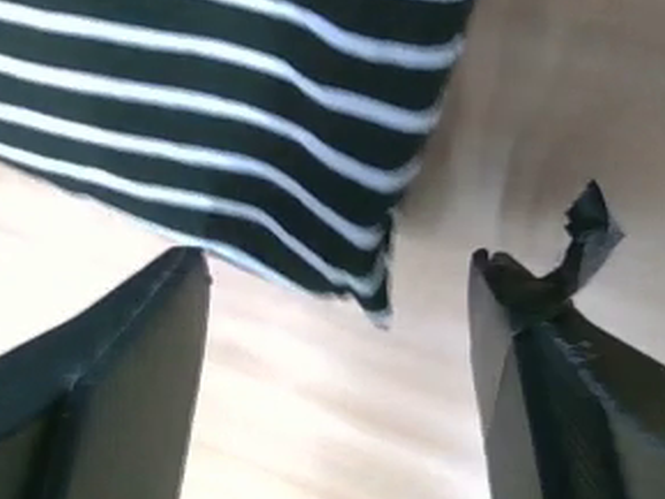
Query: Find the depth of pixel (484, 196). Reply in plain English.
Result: From where the picture was taken, pixel (484, 196) is about 6 in away.
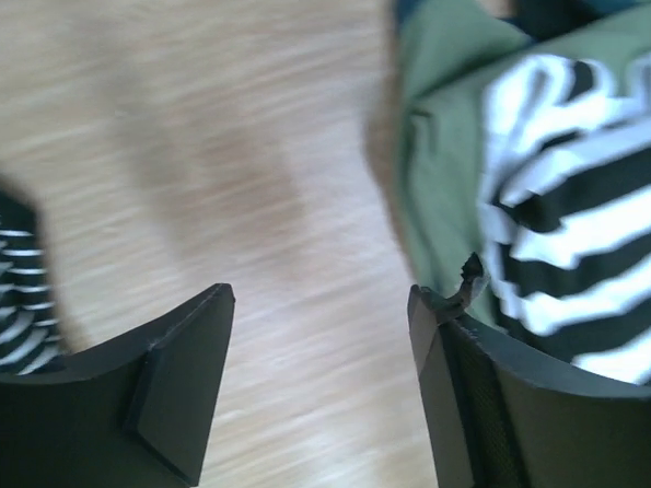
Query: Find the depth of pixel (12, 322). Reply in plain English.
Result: From where the picture was taken, pixel (12, 322) is about 8 in away.
